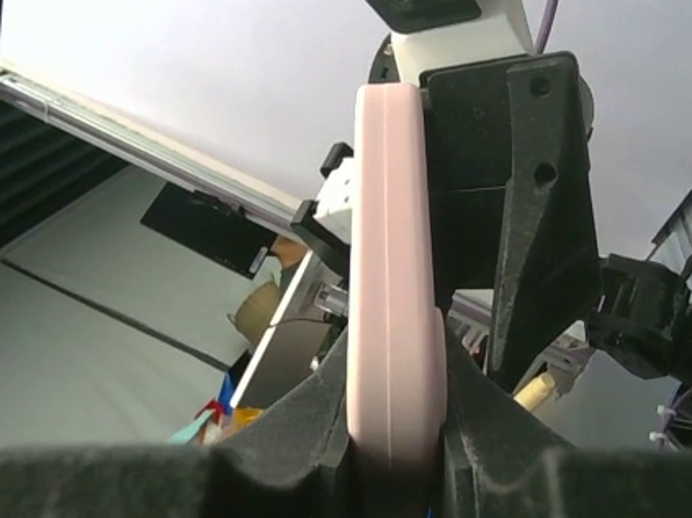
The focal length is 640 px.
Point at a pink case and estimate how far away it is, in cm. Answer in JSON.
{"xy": [398, 370], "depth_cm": 8.6}
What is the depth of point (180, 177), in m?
0.904
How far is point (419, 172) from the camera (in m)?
0.104
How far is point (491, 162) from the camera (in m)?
0.267
